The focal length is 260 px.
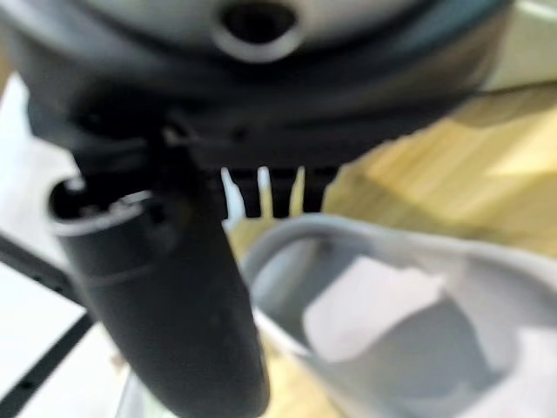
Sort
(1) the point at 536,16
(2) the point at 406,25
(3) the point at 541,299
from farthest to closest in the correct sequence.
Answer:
(1) the point at 536,16 → (3) the point at 541,299 → (2) the point at 406,25

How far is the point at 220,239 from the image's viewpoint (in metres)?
0.066

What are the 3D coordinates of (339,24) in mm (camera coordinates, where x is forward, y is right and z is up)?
(40, 10, 29)

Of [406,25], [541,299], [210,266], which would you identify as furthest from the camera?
[541,299]

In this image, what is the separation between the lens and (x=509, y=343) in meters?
0.090

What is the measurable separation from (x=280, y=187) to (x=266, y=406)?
9.1 cm

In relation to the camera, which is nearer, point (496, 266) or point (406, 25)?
point (406, 25)

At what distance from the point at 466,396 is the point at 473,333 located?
0.023m

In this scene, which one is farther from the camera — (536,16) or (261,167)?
(536,16)

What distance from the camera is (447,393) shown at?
0.322 feet

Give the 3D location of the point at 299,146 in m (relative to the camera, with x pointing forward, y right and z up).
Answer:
(0.059, 0.005, 0.016)

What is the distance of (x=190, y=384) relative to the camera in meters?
0.072

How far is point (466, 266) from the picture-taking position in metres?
0.112

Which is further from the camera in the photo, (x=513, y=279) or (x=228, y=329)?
(x=513, y=279)

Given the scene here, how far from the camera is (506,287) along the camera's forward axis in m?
0.097

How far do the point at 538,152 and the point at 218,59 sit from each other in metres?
0.140

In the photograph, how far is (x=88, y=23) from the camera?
0.038 meters

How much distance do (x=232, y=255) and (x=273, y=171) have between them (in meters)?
0.052

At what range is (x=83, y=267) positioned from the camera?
2.02 inches

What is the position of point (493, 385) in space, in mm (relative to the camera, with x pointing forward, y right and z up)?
(89, 75, -59)

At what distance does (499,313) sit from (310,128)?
10.3 cm

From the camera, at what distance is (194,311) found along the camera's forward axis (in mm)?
63
